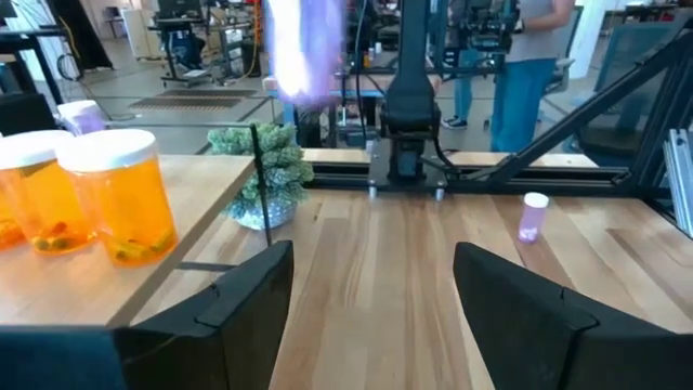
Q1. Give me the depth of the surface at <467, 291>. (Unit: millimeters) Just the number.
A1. 97

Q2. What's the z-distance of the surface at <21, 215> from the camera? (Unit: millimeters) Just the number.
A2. 205

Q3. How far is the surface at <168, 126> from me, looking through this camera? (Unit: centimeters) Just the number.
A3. 326.2

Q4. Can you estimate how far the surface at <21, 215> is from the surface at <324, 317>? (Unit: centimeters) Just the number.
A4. 25.0

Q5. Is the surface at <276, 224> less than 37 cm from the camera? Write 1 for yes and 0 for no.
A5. 0

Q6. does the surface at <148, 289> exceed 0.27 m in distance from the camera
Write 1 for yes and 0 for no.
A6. 0

